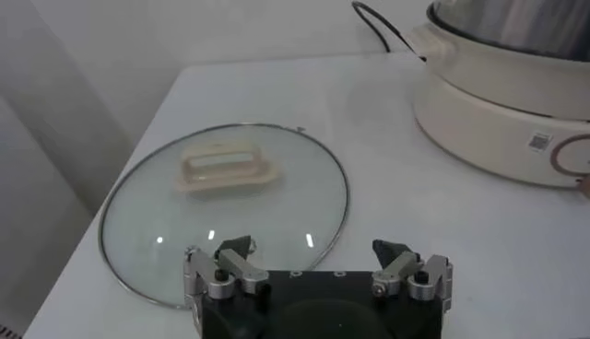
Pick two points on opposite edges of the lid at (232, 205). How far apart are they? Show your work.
Actual size ~ 27.6 cm
Opposite edges: (100, 245), (343, 173)
Size in the image = sqrt((343 - 100)**2 + (245 - 173)**2) = 253 px
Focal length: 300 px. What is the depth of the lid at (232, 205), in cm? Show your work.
Distance = focal length * actual size / size in the image = 300 * 27.6 / 253 = 32.7 cm
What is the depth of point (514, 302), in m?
0.253
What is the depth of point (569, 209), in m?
0.322
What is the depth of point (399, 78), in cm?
57.0
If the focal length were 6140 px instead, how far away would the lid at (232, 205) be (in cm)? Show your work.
Distance = focal length * actual size / size in the image = 6140 * 27.6 / 253 = 669.8 cm
